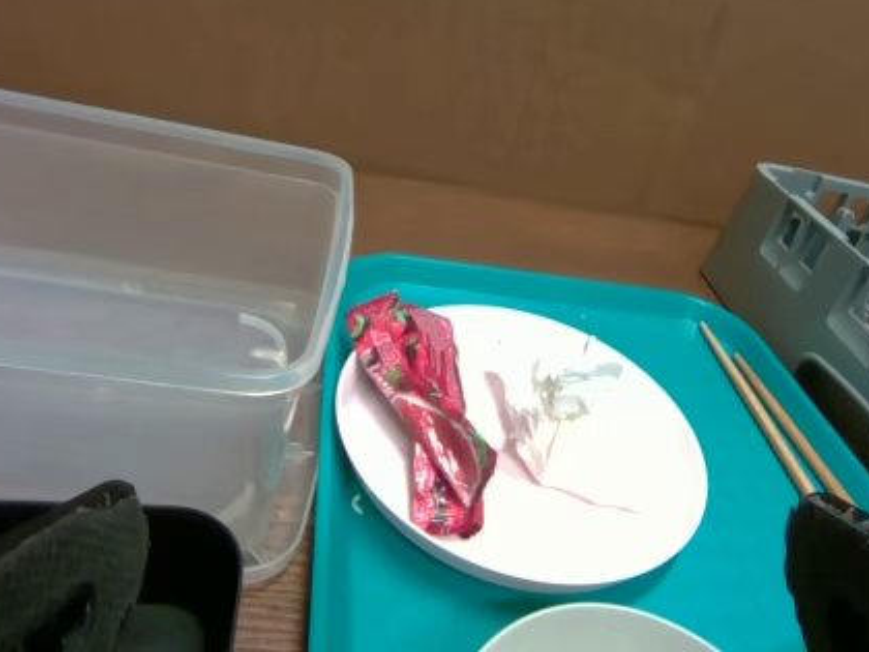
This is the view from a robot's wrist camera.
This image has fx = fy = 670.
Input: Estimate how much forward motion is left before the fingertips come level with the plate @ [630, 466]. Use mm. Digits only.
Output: 195
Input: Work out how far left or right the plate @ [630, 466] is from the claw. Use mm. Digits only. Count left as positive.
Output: -82
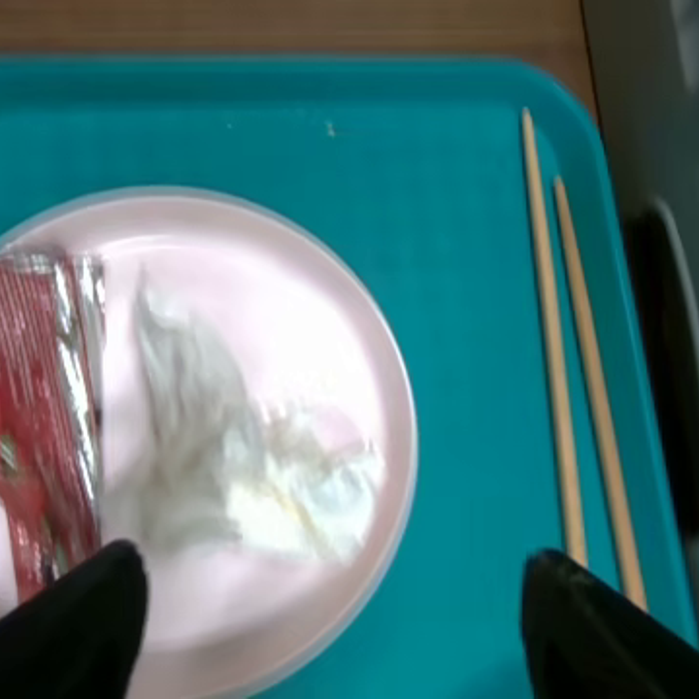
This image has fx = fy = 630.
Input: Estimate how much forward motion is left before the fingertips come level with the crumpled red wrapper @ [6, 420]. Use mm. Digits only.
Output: 102
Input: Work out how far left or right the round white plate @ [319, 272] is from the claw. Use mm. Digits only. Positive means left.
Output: 7
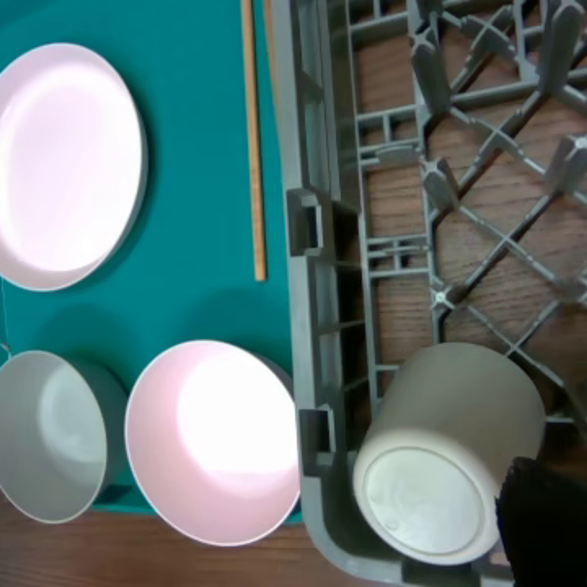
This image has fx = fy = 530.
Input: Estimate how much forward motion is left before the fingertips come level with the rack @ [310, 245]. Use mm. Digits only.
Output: 153
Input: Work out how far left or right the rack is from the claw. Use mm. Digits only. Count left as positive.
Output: -28
